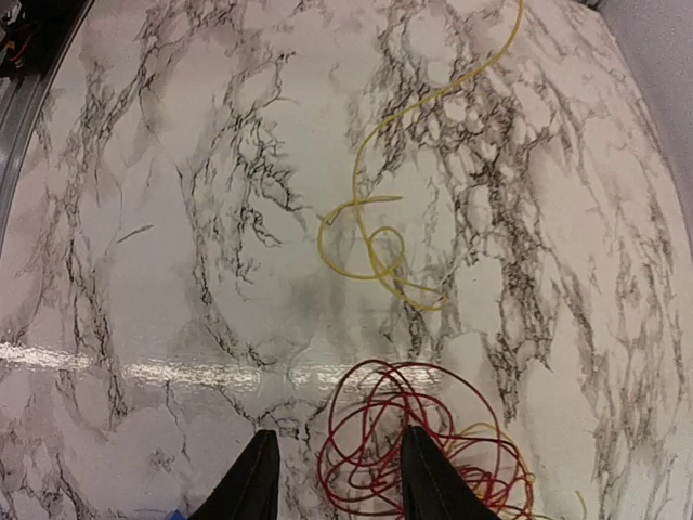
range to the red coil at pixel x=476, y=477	22.0 cm
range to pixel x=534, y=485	22.3 cm
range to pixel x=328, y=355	22.8 cm
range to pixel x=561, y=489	22.5 cm
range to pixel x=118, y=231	22.5 cm
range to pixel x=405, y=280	24.8 cm
